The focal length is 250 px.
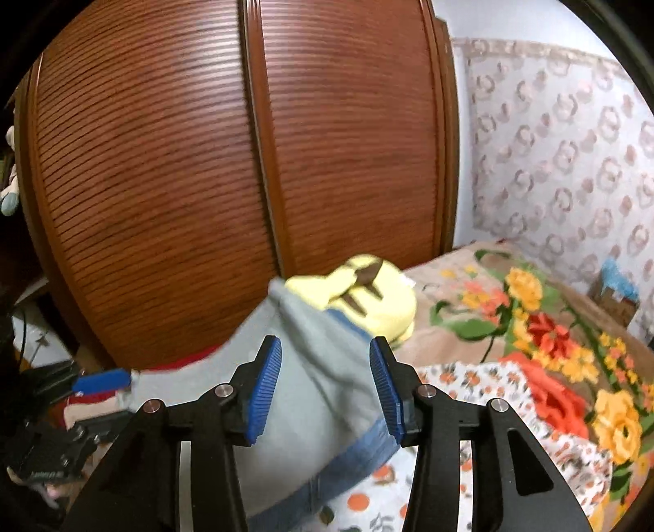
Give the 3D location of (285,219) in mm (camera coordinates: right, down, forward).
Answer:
(-130, -200, 811)

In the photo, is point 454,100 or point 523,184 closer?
point 454,100

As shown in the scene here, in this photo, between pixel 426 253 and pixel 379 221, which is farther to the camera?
pixel 426 253

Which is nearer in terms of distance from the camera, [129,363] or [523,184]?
[129,363]

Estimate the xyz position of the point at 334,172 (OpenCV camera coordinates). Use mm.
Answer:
(30, -372, 814)

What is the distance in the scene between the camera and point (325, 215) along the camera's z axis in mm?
874

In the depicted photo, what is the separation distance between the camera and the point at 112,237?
570 mm

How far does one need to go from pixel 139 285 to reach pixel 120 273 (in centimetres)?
8.3

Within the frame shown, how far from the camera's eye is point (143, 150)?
0.52 m

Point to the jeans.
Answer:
(348, 458)

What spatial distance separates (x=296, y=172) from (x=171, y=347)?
785 mm

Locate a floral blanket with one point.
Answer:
[552,336]

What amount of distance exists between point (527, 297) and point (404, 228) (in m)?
0.62

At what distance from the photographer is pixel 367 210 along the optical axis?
951 mm

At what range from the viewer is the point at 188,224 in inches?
27.15

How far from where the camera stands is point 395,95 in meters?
0.77

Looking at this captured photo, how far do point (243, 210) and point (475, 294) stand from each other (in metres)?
0.83

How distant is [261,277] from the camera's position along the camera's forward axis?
2.928 feet

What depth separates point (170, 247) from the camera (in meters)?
0.69
